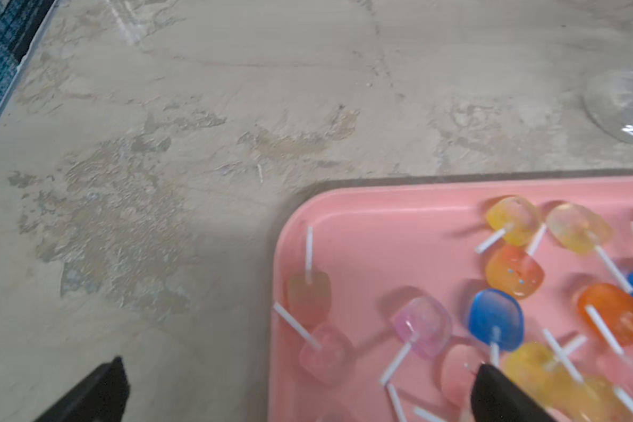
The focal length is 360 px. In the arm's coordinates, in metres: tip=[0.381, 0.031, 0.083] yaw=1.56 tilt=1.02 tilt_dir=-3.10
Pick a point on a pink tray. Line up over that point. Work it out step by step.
Pink tray: pixel (385, 226)
Going straight down, the gripper lands at: (309, 393)
Offset right in the picture ≈ 0.038 m
Offset up in the picture ≈ 0.066 m
Picture right, in the arm's axes = (cos(yaw), sin(yaw)) = (cos(1.56), sin(1.56)) = (0.011, 1.000)
Picture up, in the arm's axes = (-sin(yaw), cos(yaw)) = (-1.000, 0.011)
Move = offset right × picture right + offset up × picture up = 0.038 × (0.011, 1.000) + 0.066 × (-1.000, 0.011) = (-0.066, 0.039) m
Target = tip + move = (0.381, 0.031) + (-0.066, 0.039) = (0.315, 0.070) m
Distance to move = √((-0.066)² + 0.039²) = 0.077 m
Lined up before moving (within 0.02 m)? 0.077 ≥ 0.02, so no
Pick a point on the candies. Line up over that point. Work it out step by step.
Candies: pixel (605, 313)
Going straight down, the gripper lands at: (309, 393)
Offset right in the picture ≈ 0.122 m
Offset up in the picture ≈ 0.025 m
Picture right, in the arm's axes = (cos(yaw), sin(yaw)) = (cos(1.56), sin(1.56)) = (0.011, 1.000)
Picture up, in the arm's axes = (-sin(yaw), cos(yaw)) = (-1.000, 0.011)
Move = offset right × picture right + offset up × picture up = 0.122 × (0.011, 1.000) + 0.025 × (-1.000, 0.011) = (-0.024, 0.122) m
Target = tip + move = (0.381, 0.031) + (-0.024, 0.122) = (0.357, 0.153) m
Distance to move = √((-0.024)² + 0.122²) = 0.124 m
Lined up before moving (within 0.02 m)? 0.124 ≥ 0.02, so no
